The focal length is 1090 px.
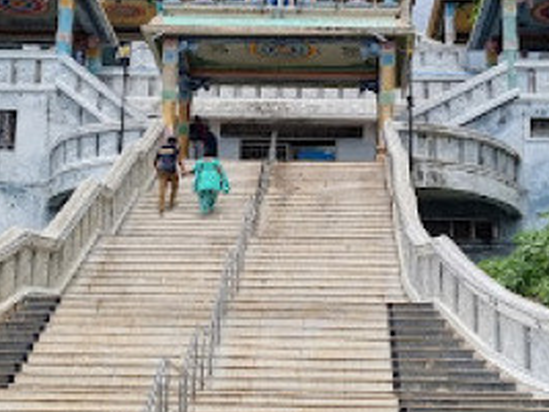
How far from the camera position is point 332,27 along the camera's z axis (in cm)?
2502

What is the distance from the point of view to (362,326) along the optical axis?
13554mm

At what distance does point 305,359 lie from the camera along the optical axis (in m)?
12.3

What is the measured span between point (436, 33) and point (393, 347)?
35.6m

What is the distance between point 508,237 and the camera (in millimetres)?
24948

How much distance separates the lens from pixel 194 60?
2696cm

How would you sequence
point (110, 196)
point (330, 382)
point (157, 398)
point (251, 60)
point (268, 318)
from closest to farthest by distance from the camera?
point (157, 398)
point (330, 382)
point (268, 318)
point (110, 196)
point (251, 60)

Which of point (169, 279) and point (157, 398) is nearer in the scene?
point (157, 398)

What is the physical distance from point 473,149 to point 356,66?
15.9 feet

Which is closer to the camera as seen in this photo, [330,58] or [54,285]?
[54,285]

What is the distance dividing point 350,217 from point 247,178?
3.30 meters

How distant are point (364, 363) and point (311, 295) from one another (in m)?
3.05

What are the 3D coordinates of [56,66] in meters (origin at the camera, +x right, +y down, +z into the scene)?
(-5.40, -3.45, 27.00)

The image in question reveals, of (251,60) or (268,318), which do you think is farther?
(251,60)

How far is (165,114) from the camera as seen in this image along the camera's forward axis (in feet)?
82.0

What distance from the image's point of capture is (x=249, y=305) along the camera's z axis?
14.5 meters

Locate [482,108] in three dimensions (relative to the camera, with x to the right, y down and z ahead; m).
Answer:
(4.86, -2.29, 25.41)

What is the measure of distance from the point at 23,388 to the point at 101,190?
684 cm

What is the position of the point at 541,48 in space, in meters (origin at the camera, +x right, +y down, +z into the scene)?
(8.21, -4.83, 33.21)

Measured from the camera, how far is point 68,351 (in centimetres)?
1265

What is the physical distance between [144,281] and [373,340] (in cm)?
409

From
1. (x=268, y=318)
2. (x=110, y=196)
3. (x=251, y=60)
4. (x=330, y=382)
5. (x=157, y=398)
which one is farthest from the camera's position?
(x=251, y=60)

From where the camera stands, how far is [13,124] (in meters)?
26.7
